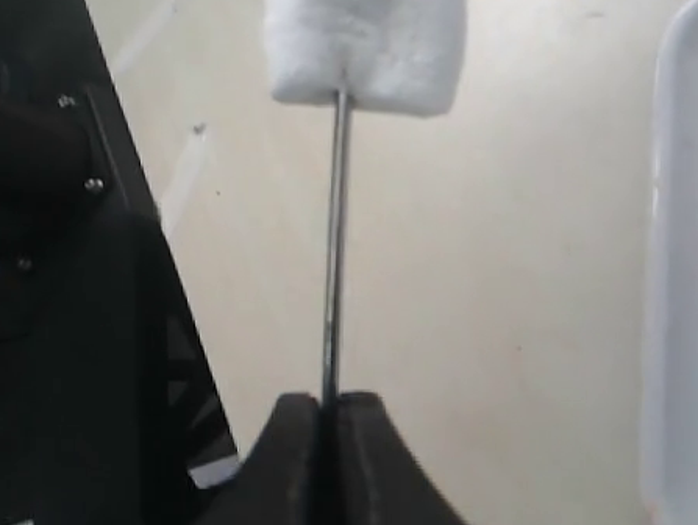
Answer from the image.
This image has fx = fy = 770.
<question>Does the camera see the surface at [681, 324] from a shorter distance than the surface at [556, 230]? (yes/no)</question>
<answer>Yes</answer>
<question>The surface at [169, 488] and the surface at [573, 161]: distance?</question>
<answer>32.3 centimeters</answer>
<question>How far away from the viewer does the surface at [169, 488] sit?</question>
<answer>47.3 centimeters</answer>
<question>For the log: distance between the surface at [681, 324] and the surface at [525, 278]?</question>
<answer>5.7 centimeters</answer>
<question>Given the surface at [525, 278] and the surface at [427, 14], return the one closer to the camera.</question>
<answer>The surface at [427, 14]</answer>
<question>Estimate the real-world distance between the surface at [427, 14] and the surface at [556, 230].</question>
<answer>18.7 centimeters</answer>
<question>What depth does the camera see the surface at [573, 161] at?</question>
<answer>27.9 centimeters</answer>
